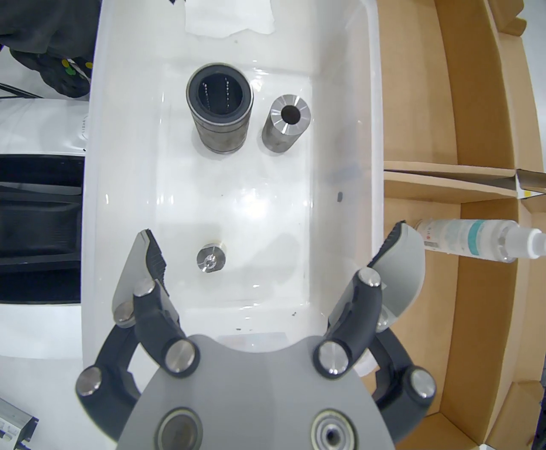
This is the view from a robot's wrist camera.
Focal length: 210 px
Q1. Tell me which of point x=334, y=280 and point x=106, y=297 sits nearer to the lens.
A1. Going with point x=106, y=297.

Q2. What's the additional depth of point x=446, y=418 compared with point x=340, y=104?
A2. Depth difference is 0.065 m.

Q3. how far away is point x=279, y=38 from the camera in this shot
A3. That's 0.189 m.

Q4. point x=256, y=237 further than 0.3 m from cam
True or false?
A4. false

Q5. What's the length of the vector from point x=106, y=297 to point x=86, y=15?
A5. Straight line: 0.518 m.

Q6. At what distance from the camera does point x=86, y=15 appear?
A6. It's about 0.326 m away.

